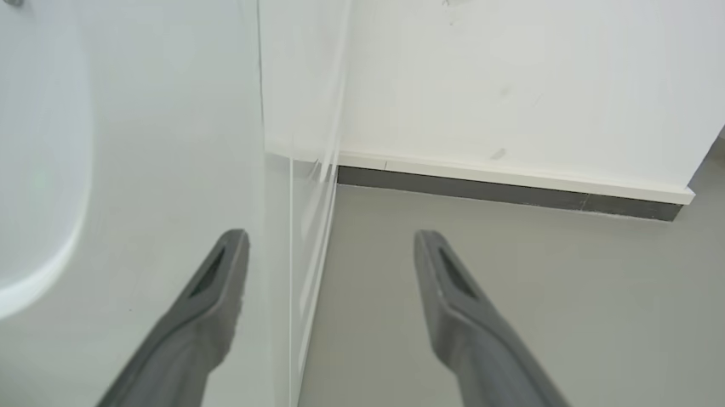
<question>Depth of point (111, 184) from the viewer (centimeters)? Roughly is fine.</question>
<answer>18</answer>
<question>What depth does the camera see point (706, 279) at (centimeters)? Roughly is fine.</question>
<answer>75</answer>
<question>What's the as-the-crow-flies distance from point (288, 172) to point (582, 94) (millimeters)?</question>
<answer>686</answer>
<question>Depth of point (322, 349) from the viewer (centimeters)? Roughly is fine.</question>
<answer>56</answer>
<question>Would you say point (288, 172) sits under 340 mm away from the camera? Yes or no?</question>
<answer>Yes</answer>
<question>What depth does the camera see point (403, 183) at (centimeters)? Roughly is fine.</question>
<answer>87</answer>
